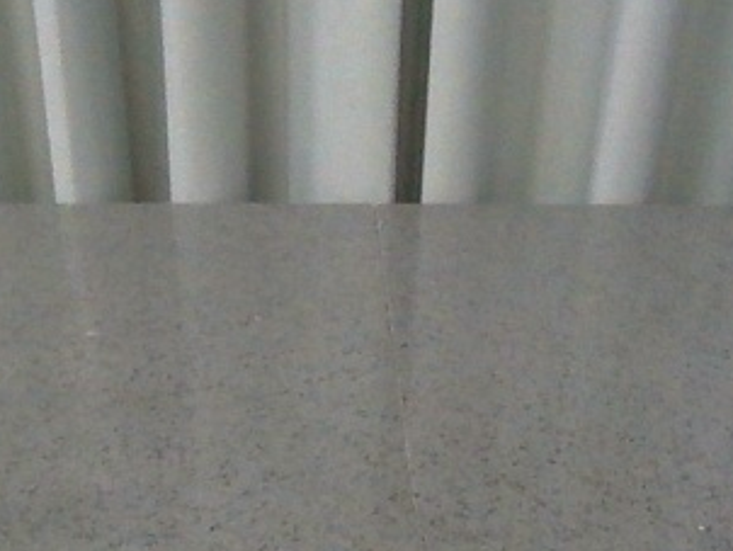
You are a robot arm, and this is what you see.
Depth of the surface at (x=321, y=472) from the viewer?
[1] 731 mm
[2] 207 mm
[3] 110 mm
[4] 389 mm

[4]

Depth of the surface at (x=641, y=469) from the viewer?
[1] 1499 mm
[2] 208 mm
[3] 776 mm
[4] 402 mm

[4]

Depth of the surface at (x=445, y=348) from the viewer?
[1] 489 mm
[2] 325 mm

[1]

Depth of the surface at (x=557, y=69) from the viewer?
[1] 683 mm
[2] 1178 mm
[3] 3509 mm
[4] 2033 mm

[1]

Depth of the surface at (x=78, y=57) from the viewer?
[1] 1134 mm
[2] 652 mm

[2]

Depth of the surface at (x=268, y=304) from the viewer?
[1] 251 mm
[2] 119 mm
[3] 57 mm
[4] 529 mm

[4]

